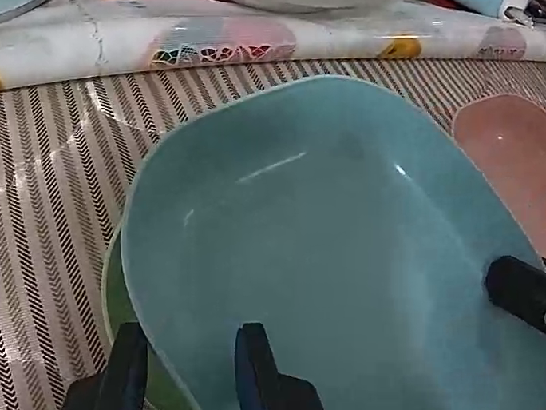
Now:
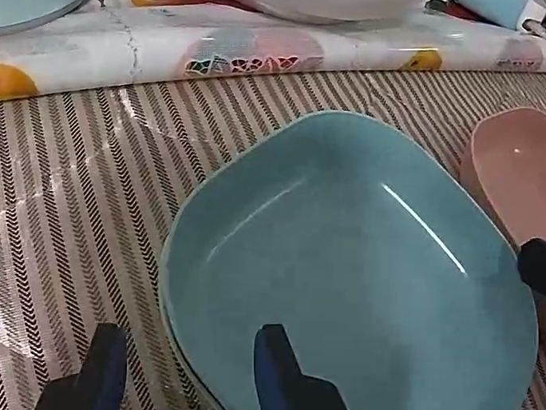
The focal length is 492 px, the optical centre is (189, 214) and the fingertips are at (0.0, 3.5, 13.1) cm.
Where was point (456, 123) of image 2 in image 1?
[435, 110]
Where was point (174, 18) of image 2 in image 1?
[143, 9]
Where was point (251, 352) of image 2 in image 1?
[232, 350]
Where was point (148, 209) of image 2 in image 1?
[114, 203]
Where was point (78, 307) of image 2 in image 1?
[41, 304]
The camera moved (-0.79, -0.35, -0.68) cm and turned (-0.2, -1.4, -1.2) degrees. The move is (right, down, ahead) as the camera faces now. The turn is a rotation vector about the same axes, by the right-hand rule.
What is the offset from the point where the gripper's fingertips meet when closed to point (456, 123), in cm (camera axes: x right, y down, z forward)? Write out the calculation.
Same point in image 1: (435, 110)
Lens distortion: too large to triangulate
Depth: about 27.2 cm
Right of the camera: about 16.7 cm
Down from the camera: about -5.7 cm
From the fingertips = (right, down, depth) - fingertips = (16.7, -5.7, 27.2) - (0.0, 3.5, 13.1) = (16.7, -9.2, 14.1) cm
Between the fingers? no
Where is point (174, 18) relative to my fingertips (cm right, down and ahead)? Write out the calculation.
Same point in image 1: (143, 9)
Lens distortion: too large to triangulate
Depth: about 23.2 cm
Right of the camera: about -0.8 cm
Down from the camera: about -9.8 cm
From the fingertips = (right, down, depth) - fingertips = (-0.8, -9.8, 23.2) - (0.0, 3.5, 13.1) = (-0.8, -13.3, 10.1) cm
Between the fingers? no
